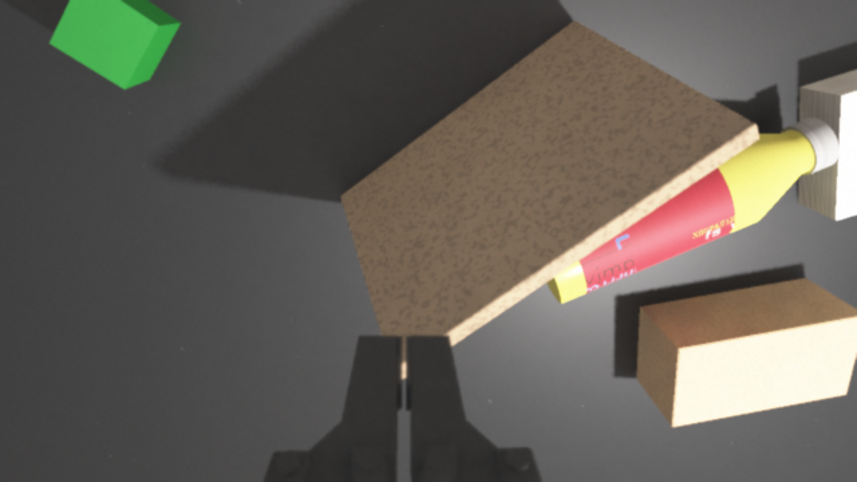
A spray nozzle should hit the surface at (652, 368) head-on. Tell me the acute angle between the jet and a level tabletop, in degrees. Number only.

0

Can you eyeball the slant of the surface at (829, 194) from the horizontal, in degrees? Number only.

90

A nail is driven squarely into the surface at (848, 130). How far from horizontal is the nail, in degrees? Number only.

89

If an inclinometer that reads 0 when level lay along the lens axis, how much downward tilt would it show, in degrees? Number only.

65

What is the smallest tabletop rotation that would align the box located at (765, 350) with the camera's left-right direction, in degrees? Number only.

7

